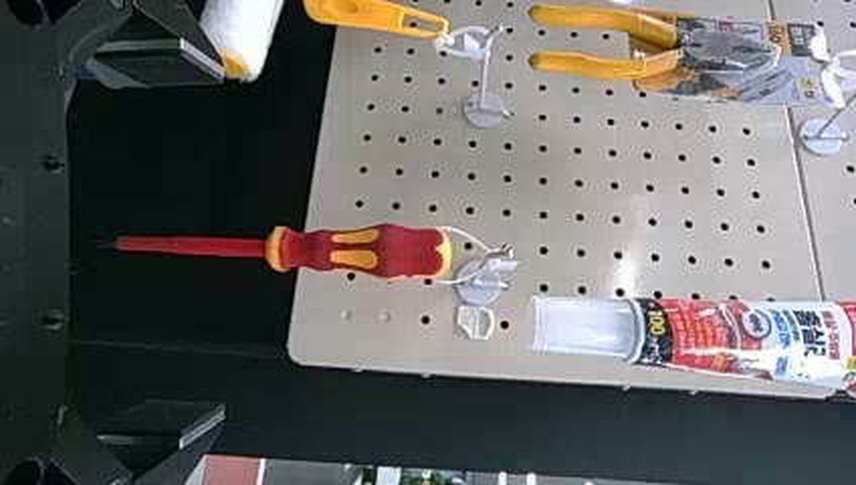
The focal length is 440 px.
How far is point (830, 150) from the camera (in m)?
0.364
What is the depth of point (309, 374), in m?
0.341
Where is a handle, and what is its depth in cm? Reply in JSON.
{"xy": [390, 251], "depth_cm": 23.6}
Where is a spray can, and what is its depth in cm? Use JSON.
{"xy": [780, 340], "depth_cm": 22.5}
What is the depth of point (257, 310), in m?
0.352
